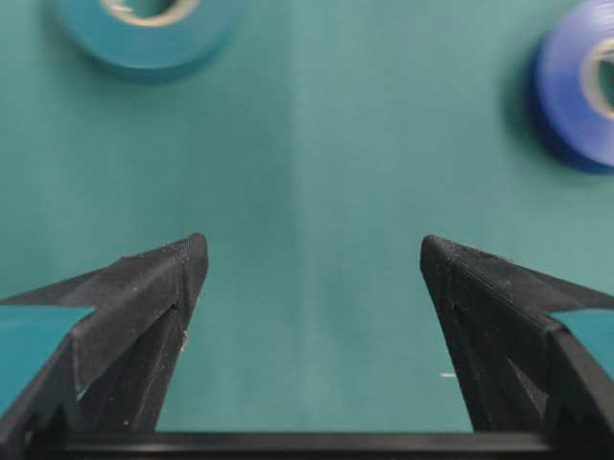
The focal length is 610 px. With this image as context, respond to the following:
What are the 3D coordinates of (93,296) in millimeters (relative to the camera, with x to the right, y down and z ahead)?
(-37, 13, 112)

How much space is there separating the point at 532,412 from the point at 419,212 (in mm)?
141

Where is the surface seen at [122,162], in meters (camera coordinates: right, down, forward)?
(-0.070, -0.025, 0.244)

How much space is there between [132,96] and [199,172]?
1.63 inches

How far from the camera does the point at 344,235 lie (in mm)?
250

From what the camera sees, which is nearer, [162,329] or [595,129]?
[162,329]

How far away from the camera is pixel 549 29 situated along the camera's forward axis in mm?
270

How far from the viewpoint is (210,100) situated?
0.824ft

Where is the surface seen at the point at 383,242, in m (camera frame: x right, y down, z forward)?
(0.036, 0.007, 0.251)

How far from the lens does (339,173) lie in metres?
0.252

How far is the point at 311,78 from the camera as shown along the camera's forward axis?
25.6 centimetres

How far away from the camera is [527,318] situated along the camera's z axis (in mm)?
99

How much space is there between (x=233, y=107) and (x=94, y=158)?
59mm

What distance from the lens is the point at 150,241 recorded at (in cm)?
24.2

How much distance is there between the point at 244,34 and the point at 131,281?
16.2cm

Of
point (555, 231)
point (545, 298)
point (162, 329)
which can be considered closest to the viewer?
point (545, 298)

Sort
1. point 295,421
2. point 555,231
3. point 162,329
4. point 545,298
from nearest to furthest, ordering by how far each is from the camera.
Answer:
1. point 545,298
2. point 162,329
3. point 295,421
4. point 555,231

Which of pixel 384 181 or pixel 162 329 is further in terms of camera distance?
pixel 384 181

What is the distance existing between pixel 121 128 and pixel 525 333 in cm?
19.1

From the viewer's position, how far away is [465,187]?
257 mm

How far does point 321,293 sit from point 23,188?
125 millimetres

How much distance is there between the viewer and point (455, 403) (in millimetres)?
246

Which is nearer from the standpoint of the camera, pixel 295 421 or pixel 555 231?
pixel 295 421
